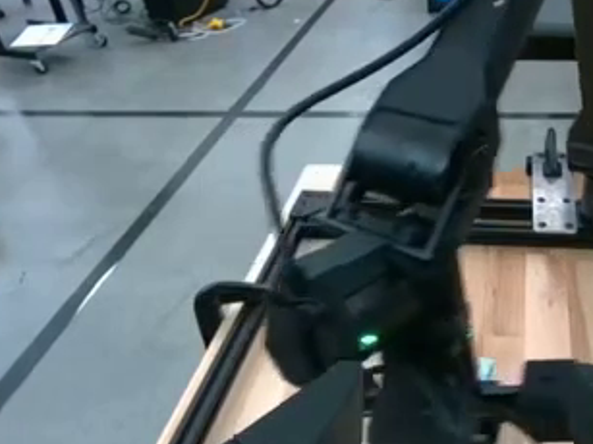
Q: how far away is point <259, 22> from the camera in this shot
Use a full sentence.
A: The camera sees point <259, 22> at a depth of 4.41 m.
Q: Now determine: point <221, 138> or point <447, 429>, which is farther from the camera? Use a full sentence.
A: Looking at point <221, 138> and point <447, 429>, the one further back is point <221, 138>.
Q: Give the 3D distance separating point <234, 211> and point <414, 387>. Use a full sentence.
A: A straight line from point <234, 211> to point <414, 387> would be 2.17 m long.
Q: Say the depth of point <176, 95>. Use a full sentence.
A: Measured from the camera, point <176, 95> is 3.53 m away.
Q: camera to point <414, 387> longer than camera to point <234, 211>?
A: nope
Q: Distance of point <221, 138> relative to point <176, 95>? Use a full sentence.
A: Measured point to point, point <176, 95> and point <221, 138> are 0.63 m apart.
